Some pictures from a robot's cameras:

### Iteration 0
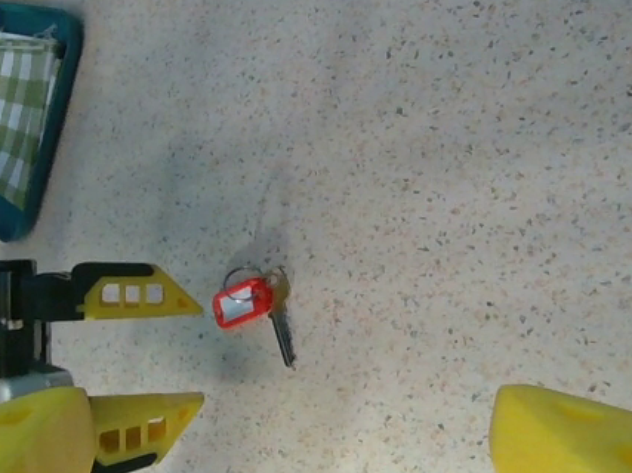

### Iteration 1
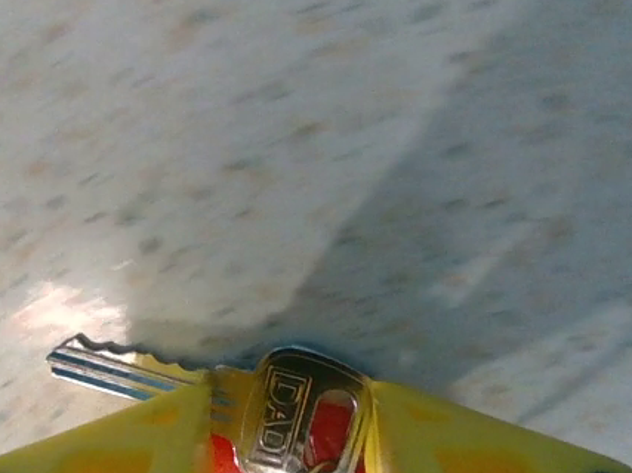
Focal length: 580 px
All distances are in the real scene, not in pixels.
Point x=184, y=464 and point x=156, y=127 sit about 46mm from each other.
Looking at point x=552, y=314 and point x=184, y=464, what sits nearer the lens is point x=184, y=464.
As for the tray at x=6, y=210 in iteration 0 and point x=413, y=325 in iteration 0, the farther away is the tray at x=6, y=210 in iteration 0.
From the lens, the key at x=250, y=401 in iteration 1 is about 95mm away.
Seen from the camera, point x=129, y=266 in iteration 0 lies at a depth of 272mm.
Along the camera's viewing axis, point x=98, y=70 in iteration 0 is 471mm out.
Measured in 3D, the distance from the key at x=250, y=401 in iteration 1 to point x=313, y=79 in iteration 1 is 52mm.
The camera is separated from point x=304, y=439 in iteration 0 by 299mm.
